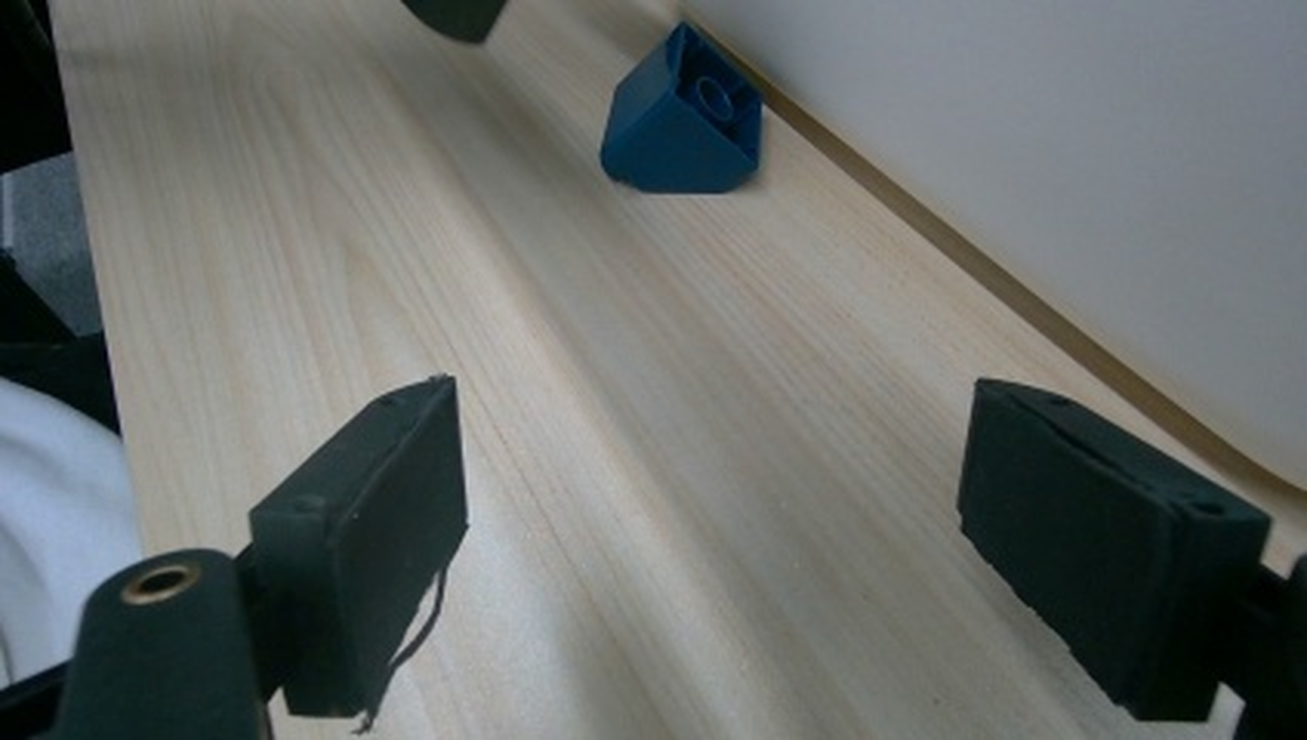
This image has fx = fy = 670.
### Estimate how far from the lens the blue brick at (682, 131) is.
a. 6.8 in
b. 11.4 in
a

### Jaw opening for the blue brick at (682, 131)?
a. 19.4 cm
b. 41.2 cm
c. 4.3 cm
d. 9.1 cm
c

